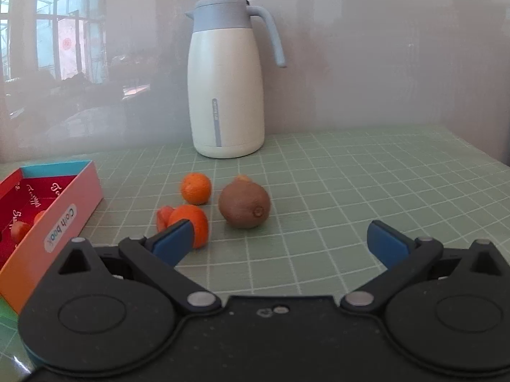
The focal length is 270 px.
### A scan reads the image's pixels row by row starting from the bottom. Which does it reach first, the white thermos jug located at (x=224, y=71) or the tangerine located at (x=194, y=186)?
the tangerine

### In OpenGL-style texture coordinates with v = 0 at the bottom of the image, which has the smaller v, the white thermos jug located at (x=224, y=71) or the tangerine located at (x=194, y=186)?
the tangerine

### With 12 o'clock as straight ahead, which is closer to the direction of the box located at (x=67, y=190) for a viewer at the camera looking where it looks: 3 o'clock or 9 o'clock?
9 o'clock

### Which border of the image, right or left, is nearer to the box located at (x=67, y=190)?
left

